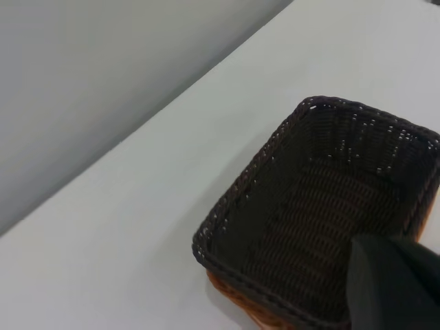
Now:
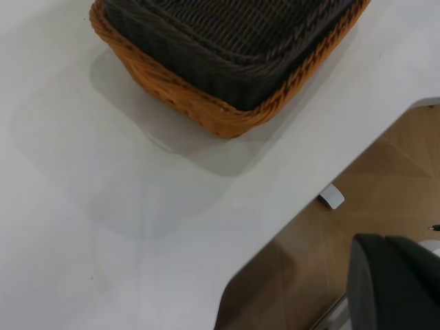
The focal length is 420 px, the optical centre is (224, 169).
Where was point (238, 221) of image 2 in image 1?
out of view
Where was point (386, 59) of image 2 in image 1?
out of view
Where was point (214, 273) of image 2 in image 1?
out of view
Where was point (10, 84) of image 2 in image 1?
[157, 313]
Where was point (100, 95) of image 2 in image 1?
[225, 310]
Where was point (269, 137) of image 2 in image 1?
out of view
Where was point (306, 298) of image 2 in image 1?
out of view
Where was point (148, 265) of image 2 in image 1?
out of view
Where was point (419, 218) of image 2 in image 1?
out of view
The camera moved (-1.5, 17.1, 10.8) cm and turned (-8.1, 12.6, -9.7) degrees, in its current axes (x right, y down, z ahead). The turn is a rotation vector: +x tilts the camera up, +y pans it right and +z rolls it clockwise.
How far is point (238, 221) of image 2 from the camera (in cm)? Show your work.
Same point in image 1: out of view, so can't triangulate
Depth ≈ 39.4 cm
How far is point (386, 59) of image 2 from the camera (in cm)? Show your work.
Same point in image 1: out of view, so can't triangulate
Depth ≈ 50.3 cm
